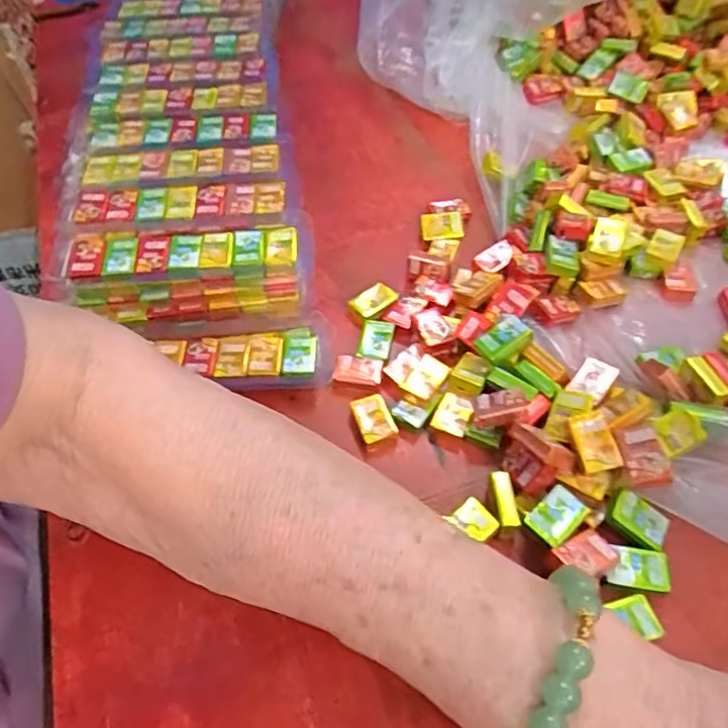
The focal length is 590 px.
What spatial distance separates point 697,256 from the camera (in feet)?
1.162

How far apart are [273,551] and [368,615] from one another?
0.116 feet

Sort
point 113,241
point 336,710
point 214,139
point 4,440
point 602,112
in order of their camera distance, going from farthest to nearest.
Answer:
1. point 602,112
2. point 214,139
3. point 113,241
4. point 336,710
5. point 4,440

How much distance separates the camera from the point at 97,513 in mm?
219

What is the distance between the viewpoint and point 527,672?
16.8 cm

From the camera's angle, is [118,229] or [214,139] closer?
[118,229]

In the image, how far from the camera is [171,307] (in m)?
0.325

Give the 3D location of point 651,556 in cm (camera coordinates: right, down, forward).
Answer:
(12.1, 8.1, 24.8)

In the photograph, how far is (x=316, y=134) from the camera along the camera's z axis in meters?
0.463

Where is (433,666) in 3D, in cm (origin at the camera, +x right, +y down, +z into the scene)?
(2.1, 9.0, 17.4)

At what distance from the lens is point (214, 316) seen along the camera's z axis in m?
0.331

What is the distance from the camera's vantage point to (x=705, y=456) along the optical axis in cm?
26.2

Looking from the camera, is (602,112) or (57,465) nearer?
(57,465)

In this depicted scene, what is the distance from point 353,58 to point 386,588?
474 millimetres

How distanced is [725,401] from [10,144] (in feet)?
2.558

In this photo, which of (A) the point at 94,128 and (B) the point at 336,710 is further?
(A) the point at 94,128

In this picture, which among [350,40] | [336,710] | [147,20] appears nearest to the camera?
[336,710]

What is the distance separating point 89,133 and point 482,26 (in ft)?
0.954

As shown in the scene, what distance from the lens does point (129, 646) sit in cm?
23.9

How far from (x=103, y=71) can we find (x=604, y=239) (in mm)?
369

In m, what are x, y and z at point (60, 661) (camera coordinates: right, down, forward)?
(-0.122, 0.119, 0.235)

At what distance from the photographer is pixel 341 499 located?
194 millimetres
